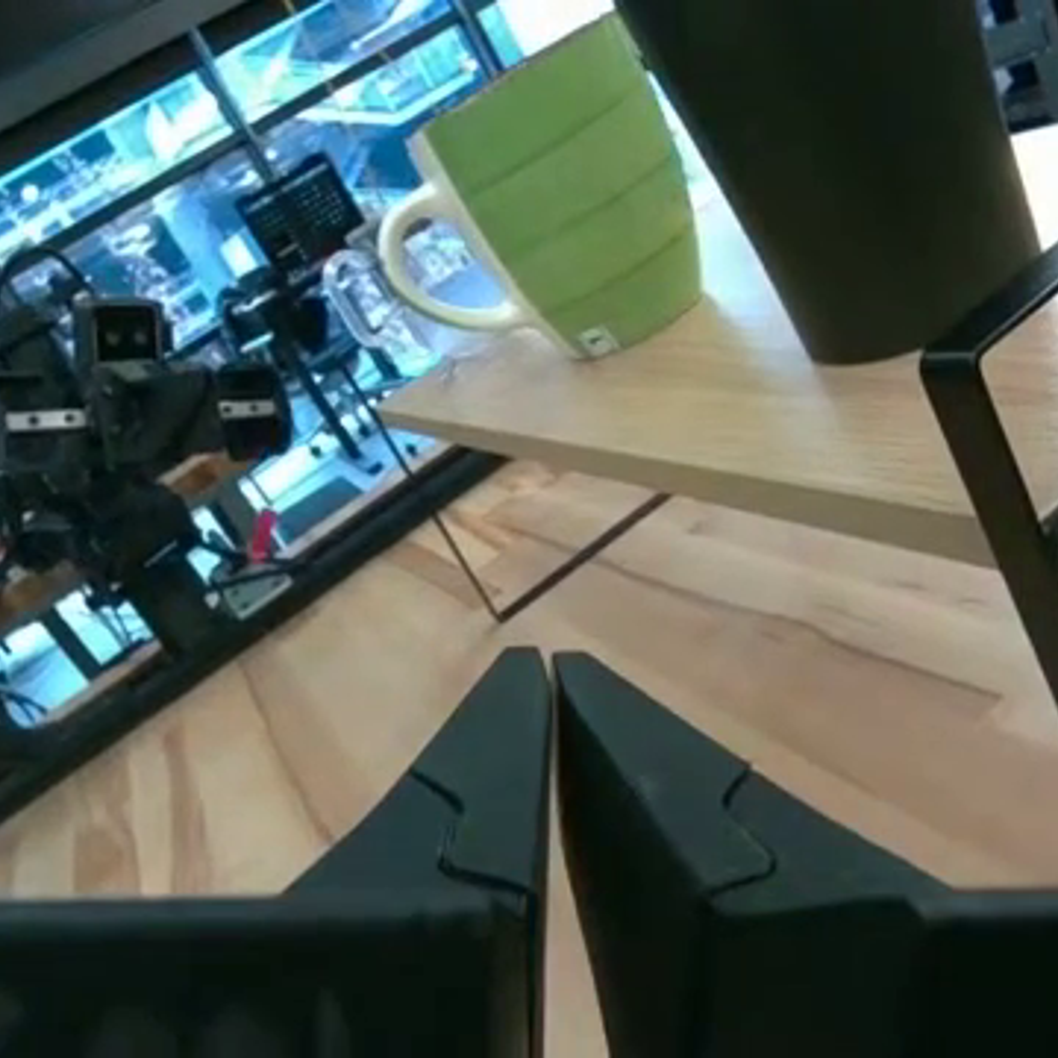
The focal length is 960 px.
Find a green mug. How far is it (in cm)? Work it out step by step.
Pixel: (568, 192)
Edges: (476, 94), (606, 355)
Apparent span = sqrt((606 - 476)^2 + (355 - 94)^2) = 292 px
Real span: about 10.2 cm
Distance from the camera = focal length * real span / apparent span = 960 * 10.2 / 292 = 33.5 cm
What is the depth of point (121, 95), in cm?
336.6
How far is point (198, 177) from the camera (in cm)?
352.6
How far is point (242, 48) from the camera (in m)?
3.553
